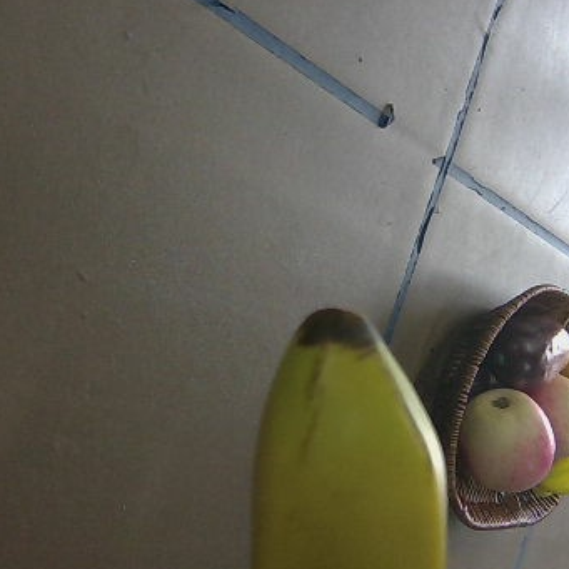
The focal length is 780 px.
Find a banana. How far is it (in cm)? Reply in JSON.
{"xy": [347, 469], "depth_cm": 12.9}
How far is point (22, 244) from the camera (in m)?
0.37
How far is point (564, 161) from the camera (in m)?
0.78
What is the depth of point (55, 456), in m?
0.41
